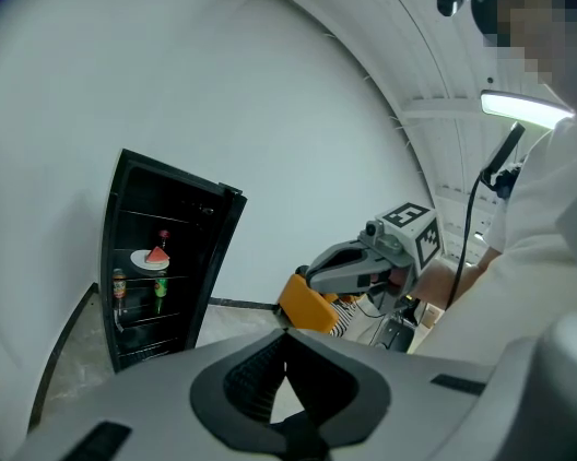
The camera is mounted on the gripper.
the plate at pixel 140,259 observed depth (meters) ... 0.50
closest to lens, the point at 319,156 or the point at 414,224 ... point at 414,224
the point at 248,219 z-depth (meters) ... 1.22
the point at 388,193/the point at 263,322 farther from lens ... point at 388,193
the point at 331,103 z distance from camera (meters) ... 1.14
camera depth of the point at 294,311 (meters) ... 1.46
